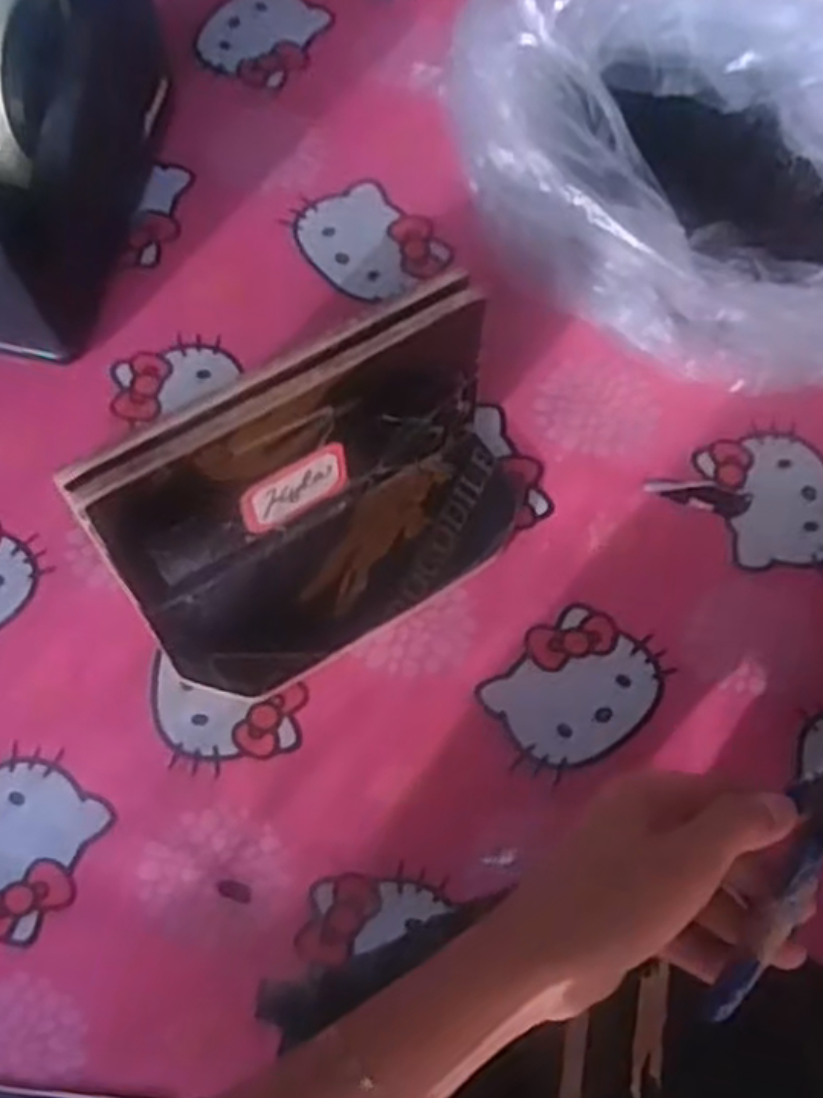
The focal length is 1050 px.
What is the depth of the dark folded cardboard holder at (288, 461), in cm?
48.3
